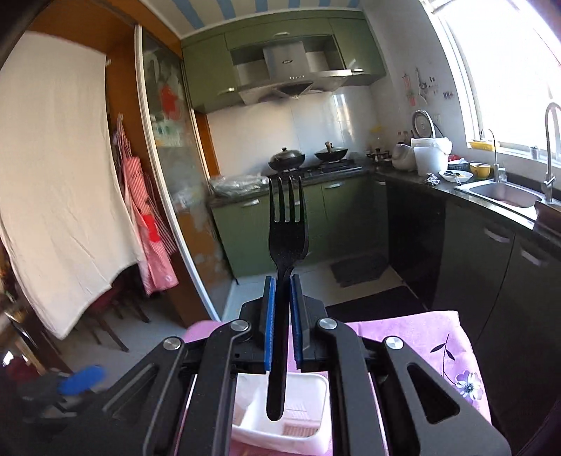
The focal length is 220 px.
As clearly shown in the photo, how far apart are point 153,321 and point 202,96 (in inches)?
79.07

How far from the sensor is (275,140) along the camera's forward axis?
1968 mm

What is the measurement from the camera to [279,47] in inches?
54.51

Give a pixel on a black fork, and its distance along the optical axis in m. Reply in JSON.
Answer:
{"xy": [286, 246], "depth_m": 0.133}

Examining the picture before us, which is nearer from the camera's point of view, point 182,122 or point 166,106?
point 166,106

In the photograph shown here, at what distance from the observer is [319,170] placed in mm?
1756

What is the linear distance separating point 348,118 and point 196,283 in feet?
6.666

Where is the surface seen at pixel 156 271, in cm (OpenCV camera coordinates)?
(-69.1, 22.6, 107.5)

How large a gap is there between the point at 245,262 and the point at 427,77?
215.3 cm

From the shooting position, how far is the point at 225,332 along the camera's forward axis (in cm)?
7.5

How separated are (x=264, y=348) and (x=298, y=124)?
7.090ft

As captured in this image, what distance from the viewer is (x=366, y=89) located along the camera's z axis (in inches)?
70.39

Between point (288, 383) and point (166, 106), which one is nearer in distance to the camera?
point (288, 383)

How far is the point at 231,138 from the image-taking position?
1.959 metres

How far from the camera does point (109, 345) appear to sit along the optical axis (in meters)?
1.282

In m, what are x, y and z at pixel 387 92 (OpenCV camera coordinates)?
(1.015, -1.294, 1.516)

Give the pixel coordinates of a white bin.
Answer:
(316, 431)

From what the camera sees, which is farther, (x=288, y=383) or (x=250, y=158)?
(x=250, y=158)

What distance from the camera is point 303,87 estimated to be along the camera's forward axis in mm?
1564
